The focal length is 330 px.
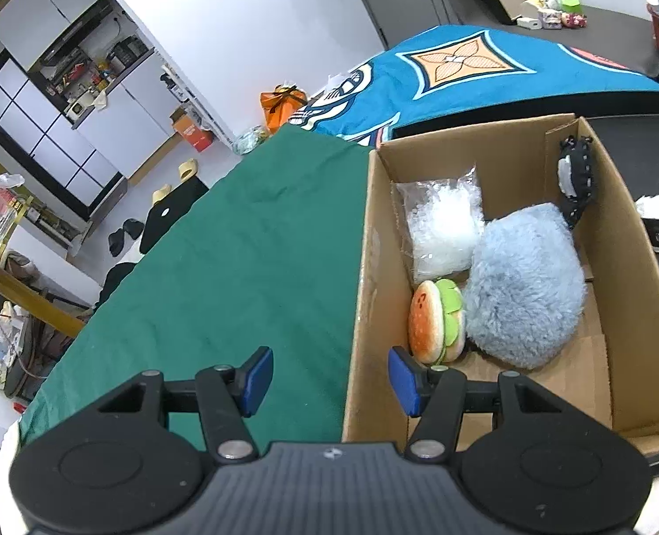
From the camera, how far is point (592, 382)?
0.145 m

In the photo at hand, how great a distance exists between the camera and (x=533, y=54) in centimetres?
34.3

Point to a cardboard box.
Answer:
(631, 263)

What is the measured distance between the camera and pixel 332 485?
0.158ft

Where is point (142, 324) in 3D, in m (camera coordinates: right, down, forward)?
(-0.272, 0.081, 0.417)

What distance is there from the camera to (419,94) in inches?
16.00

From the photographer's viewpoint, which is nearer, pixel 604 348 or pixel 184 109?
pixel 604 348

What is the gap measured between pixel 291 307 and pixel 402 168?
165 mm

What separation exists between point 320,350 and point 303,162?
0.894ft

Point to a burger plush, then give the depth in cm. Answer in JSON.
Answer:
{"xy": [438, 319], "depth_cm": 17.7}

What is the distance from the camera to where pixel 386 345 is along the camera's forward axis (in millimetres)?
170

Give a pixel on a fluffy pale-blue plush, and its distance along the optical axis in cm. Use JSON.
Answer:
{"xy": [526, 289], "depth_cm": 13.7}

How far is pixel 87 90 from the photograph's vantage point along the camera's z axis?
1.692m

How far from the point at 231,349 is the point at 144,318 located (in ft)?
0.666

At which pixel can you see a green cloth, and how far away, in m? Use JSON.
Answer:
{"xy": [248, 253], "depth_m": 0.384}

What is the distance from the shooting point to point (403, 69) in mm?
457

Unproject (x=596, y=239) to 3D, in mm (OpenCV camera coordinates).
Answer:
(174, -20, 162)

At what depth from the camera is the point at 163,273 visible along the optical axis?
454 millimetres

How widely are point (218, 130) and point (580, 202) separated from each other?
5.419 ft

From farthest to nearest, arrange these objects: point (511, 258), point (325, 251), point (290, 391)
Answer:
point (325, 251) → point (290, 391) → point (511, 258)

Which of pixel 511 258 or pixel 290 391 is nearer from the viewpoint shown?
pixel 511 258
